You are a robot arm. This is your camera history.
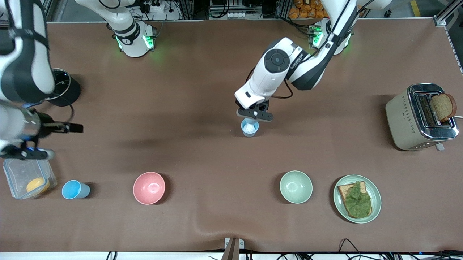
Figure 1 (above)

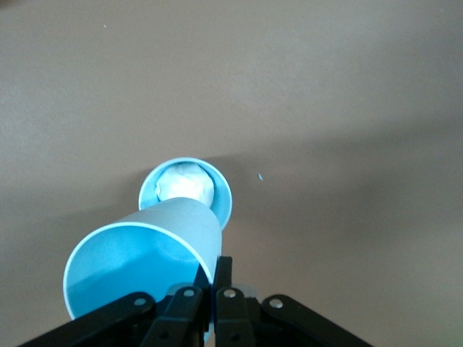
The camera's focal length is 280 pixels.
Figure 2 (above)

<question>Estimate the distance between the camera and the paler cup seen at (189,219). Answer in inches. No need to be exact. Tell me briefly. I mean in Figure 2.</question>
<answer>Estimated at 6 inches.</answer>
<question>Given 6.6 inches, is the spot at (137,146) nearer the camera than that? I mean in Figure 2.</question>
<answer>nope</answer>
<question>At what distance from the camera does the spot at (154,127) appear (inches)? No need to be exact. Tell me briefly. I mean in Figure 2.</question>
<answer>Close to 12 inches.</answer>
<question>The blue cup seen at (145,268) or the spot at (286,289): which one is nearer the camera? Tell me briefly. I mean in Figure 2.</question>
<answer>The blue cup seen at (145,268), it seems.</answer>
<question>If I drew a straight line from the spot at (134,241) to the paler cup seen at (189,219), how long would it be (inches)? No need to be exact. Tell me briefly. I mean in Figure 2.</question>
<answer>They're about 2 inches apart.</answer>
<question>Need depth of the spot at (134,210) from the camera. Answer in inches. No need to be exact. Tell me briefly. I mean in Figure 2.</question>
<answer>12 inches or so.</answer>
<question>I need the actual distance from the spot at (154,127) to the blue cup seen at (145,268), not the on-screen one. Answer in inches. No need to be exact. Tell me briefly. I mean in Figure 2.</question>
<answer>The distance is about 6 inches.</answer>
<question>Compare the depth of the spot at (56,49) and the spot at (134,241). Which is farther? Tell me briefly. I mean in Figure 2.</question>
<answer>That's the spot at (56,49).</answer>
